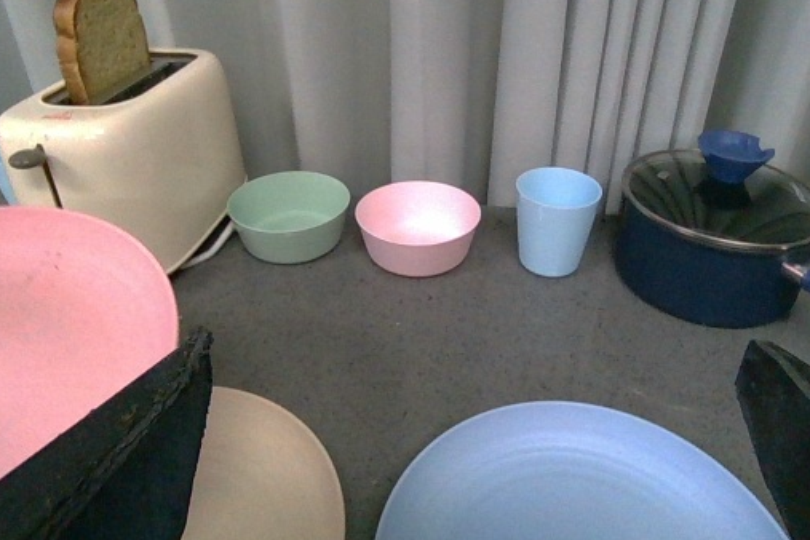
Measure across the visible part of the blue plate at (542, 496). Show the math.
Physical size ≈ 20.8 cm
Edges: (390, 496), (753, 496)
Size in the image = 753 - 390 = 363 px
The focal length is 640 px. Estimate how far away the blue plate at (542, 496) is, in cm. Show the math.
Distance = focal length · physical size / size in the image = 640 · 20.8 / 363 = 36.7 cm
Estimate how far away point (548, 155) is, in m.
0.65
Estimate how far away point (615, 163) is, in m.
0.65
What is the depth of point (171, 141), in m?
0.54
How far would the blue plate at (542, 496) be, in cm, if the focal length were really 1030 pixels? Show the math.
Distance = focal length · physical size / size in the image = 1030 · 20.8 / 363 = 59.0 cm
